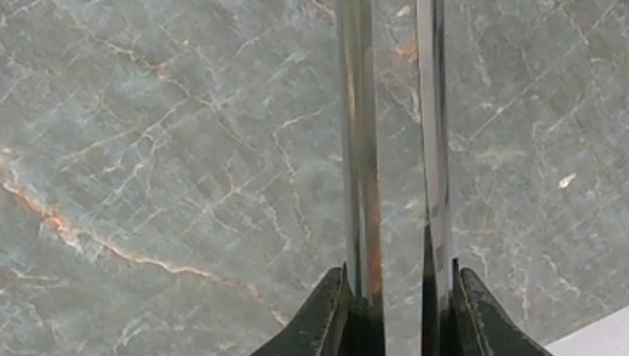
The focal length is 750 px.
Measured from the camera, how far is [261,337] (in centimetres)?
37.3

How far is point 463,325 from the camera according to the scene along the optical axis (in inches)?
4.16

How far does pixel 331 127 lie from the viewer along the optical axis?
0.983 feet

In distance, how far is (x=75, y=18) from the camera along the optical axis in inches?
9.58

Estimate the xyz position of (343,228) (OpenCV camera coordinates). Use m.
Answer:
(0.014, 0.023, 0.340)

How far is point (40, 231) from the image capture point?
29.3 centimetres

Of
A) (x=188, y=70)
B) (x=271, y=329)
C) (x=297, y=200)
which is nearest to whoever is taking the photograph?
(x=188, y=70)

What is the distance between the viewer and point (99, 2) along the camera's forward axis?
24.2 cm

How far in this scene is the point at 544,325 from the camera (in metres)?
0.45

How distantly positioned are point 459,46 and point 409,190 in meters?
0.07

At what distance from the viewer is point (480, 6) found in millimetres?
282

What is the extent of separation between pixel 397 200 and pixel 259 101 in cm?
8.8

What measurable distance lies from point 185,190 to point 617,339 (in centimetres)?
32.6

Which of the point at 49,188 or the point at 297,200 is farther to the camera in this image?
the point at 297,200

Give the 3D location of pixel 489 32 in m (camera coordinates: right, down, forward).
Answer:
(0.069, -0.057, 0.291)

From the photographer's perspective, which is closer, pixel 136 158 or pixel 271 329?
pixel 136 158

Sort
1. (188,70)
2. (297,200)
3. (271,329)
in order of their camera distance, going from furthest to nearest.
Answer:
(271,329) > (297,200) > (188,70)

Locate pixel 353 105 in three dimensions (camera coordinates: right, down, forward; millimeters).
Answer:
(16, -28, 290)

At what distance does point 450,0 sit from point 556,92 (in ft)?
0.26

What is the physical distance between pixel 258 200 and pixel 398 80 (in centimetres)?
7.6

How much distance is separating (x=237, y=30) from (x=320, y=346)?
17.9 cm

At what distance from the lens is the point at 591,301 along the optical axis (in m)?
0.45
